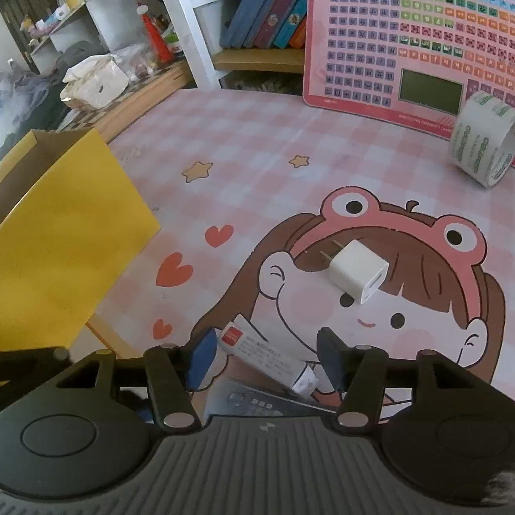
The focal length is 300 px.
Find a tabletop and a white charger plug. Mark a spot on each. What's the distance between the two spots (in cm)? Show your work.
Tabletop: pixel (260, 131), depth: about 32.0 cm
White charger plug: pixel (359, 275), depth: about 17.1 cm
Offset across the image: about 17.2 cm
Depth offset = 32.0 - 17.1 = 14.9 cm
Distance = sqrt(offset across the image^2 + depth offset^2) = sqrt(17.2^2 + 14.9^2) = 22.8 cm
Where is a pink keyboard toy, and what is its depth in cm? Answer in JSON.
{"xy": [434, 52], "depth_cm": 21.0}
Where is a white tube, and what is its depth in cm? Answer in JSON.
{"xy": [266, 359], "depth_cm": 13.1}
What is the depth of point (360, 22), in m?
0.235
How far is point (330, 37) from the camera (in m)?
0.266
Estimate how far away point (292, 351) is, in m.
0.179
